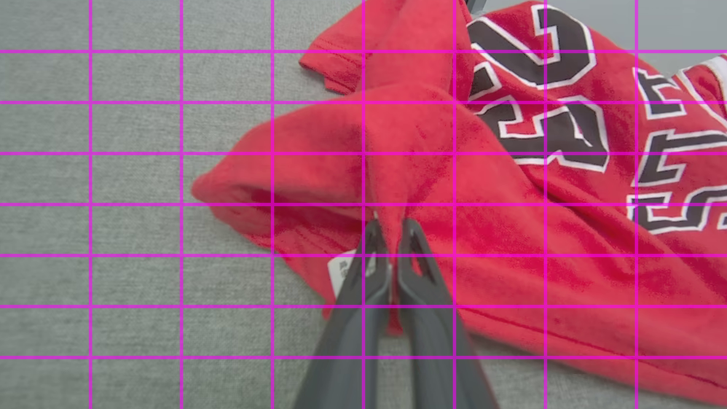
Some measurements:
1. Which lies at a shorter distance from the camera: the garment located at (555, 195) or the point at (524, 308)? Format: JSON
{"answer": "point at (524, 308)"}
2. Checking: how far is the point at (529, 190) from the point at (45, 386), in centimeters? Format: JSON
{"answer_cm": 18.2}
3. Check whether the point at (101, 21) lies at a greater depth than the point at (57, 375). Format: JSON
{"answer": true}
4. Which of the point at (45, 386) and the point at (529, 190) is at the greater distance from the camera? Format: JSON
{"answer": "point at (529, 190)"}
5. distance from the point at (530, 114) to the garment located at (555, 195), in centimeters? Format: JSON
{"answer_cm": 4.4}
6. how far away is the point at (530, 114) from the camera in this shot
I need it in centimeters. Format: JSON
{"answer_cm": 17.1}
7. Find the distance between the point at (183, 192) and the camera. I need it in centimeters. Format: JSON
{"answer_cm": 15.1}
